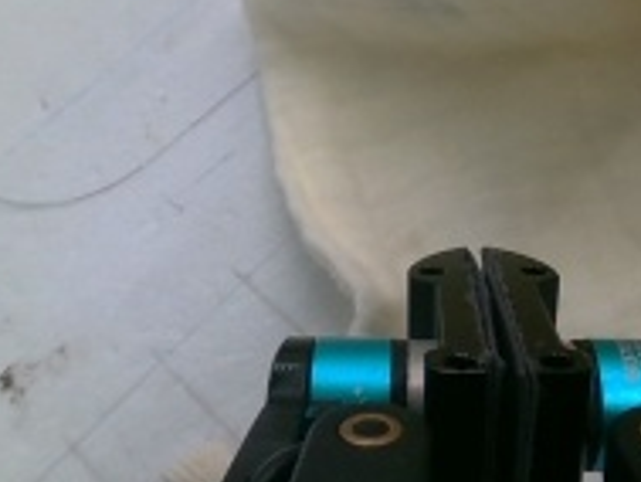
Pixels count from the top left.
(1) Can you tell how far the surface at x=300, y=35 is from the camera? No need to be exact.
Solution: 14 centimeters
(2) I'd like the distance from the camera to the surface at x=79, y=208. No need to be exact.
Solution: 15 centimeters
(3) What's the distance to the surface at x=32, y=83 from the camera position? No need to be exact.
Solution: 17 centimeters
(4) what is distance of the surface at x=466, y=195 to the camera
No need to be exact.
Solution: 12 centimeters
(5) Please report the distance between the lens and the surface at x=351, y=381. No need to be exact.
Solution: 8 centimeters
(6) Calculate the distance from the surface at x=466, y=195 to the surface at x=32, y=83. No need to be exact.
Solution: 10 centimeters
